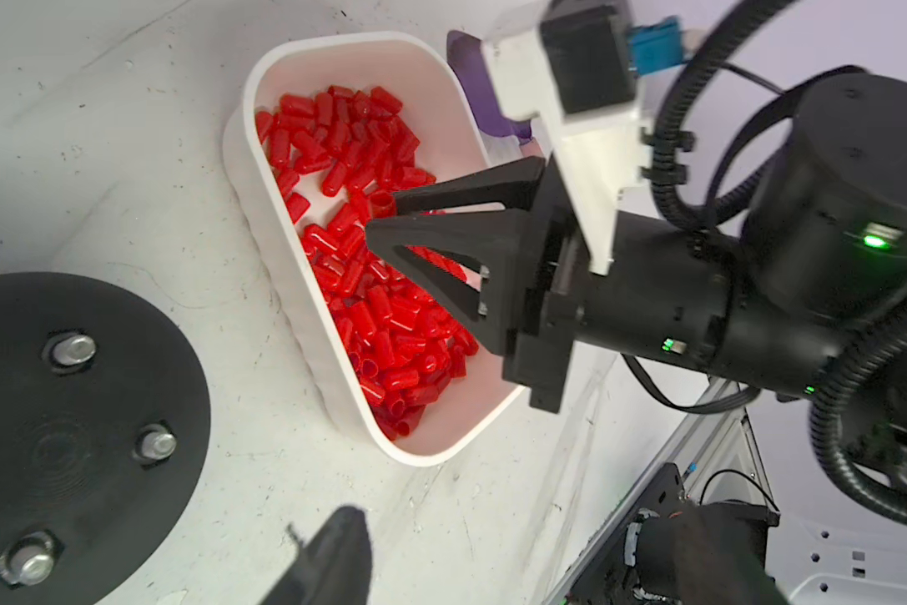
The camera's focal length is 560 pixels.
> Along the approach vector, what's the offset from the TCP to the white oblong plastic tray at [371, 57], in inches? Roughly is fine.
The forward offset of the white oblong plastic tray at [371, 57] from the gripper's fingertips along the tool axis is 13 in.
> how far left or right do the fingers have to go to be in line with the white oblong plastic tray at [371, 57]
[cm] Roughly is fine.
To be in line with the white oblong plastic tray at [371, 57], the fingertips should slide 11 cm to the left.
